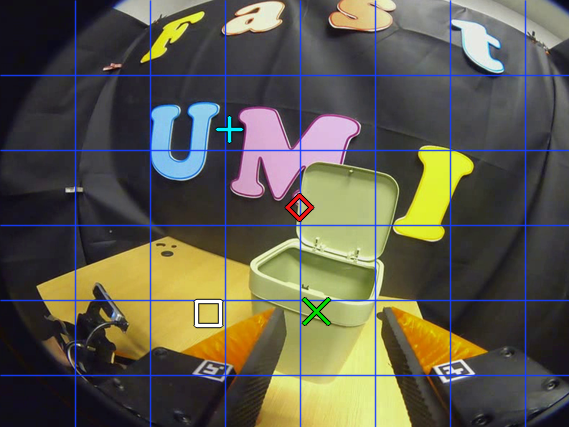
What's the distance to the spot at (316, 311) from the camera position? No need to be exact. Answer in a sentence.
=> I'd say 0.28 meters.
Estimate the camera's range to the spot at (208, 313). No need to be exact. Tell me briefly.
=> Roughly 0.56 meters.
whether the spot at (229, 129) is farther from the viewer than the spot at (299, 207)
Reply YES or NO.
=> YES.
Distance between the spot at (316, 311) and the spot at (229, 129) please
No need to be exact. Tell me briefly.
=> About 0.61 meters apart.
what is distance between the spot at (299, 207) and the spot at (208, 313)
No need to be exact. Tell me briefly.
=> Roughly 0.42 meters in a straight line.
